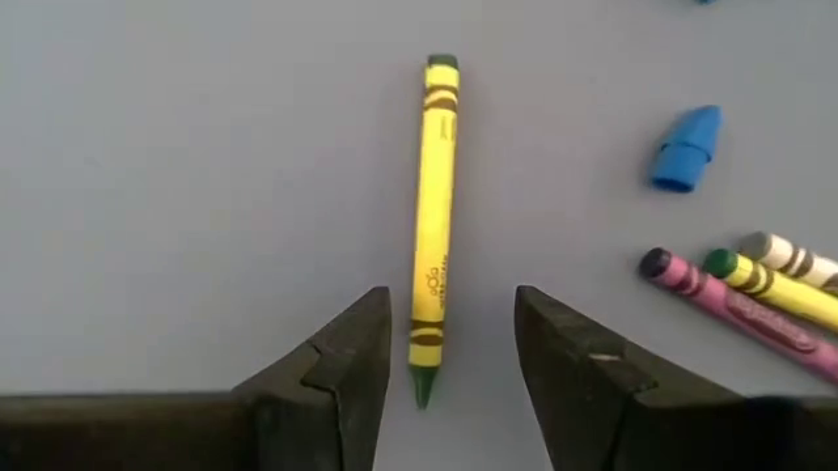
Prompt: Moving a pointer leftward across the image, is the single yellow crayon at (x=435, y=216) reached after the blue cap at (x=688, y=147)?
Response: yes

Prompt: Printed on a clear overhead transparency and flipped over, which side of the single yellow crayon at (x=435, y=216) would the pink crayon at (x=727, y=300) show up on, left or right?
Response: left

Prompt: In image coordinates where y increases downward, which object has the smaller y value: the blue cap at (x=688, y=147) or the pink crayon at (x=727, y=300)?
Response: the blue cap

Prompt: Would the blue cap at (x=688, y=147) mostly fit inside a crop of the image's right half?
Response: yes

